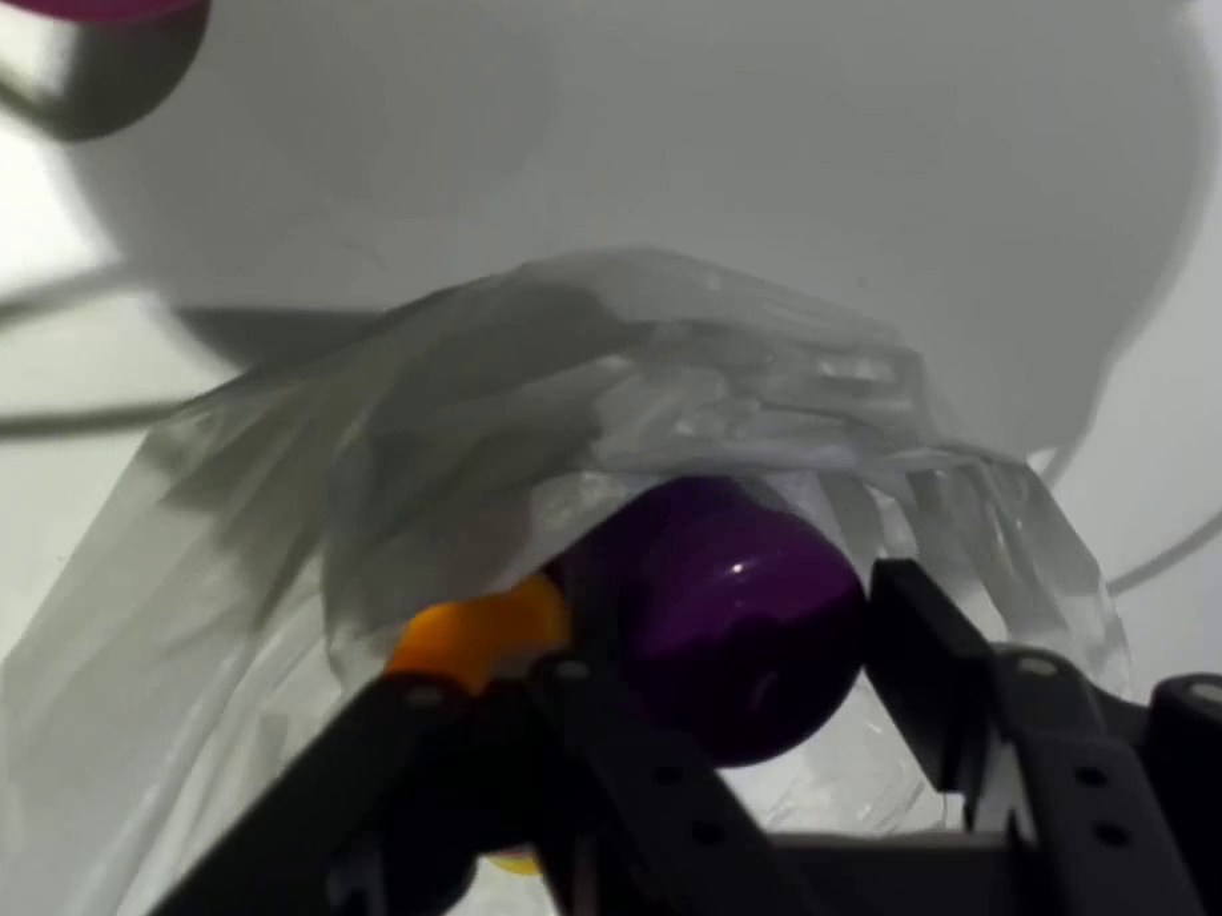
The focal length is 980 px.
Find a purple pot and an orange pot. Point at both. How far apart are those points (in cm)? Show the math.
Purple pot: at (743, 601), depth ≈ 15.7 cm
Orange pot: at (485, 633), depth ≈ 14.1 cm
Offset across the image ≈ 4.0 cm
Depth offset = 15.7 − 14.1 = 1.6 cm
Straight-line distance = √(offset across the image² + depth offset²) = √(4.0² + 1.6²) = 4.3 cm
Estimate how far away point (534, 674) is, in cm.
12.5
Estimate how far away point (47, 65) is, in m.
0.159
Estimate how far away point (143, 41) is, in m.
0.161
